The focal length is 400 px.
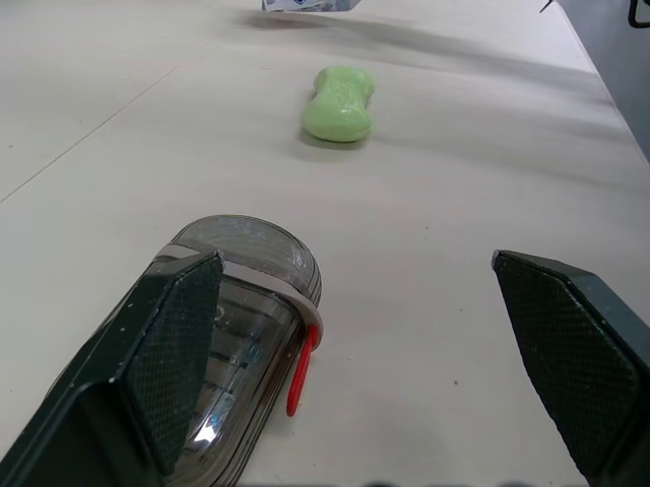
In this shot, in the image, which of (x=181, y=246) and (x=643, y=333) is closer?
(x=643, y=333)

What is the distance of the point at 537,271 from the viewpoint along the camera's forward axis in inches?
3.23

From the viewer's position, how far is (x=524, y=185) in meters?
0.276

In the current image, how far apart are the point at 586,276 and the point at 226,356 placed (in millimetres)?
98

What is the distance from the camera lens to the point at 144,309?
67 mm

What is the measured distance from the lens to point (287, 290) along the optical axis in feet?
0.452

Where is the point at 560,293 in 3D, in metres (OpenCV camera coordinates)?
(0.045, 0.009, 0.075)

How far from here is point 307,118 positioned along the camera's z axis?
0.282 metres

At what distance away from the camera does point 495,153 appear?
0.301m

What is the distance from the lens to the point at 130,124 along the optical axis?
29.0 cm

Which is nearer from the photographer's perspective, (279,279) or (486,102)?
(279,279)

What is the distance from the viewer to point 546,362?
0.079m

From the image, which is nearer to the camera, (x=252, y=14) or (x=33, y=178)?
(x=33, y=178)

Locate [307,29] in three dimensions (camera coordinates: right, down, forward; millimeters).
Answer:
(-21, -248, 455)

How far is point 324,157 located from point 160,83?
6.80 inches

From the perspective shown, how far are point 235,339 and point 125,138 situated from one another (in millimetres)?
214

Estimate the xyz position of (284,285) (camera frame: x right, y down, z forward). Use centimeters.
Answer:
(-1.4, 1.5, 13.9)

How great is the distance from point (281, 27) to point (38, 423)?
0.490 m

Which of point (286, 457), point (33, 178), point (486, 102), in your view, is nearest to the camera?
point (286, 457)

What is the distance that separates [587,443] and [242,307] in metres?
0.100

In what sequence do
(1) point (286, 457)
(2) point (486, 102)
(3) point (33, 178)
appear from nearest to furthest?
(1) point (286, 457)
(3) point (33, 178)
(2) point (486, 102)

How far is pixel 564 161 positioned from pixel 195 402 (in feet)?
1.057

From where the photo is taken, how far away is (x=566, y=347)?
73 mm
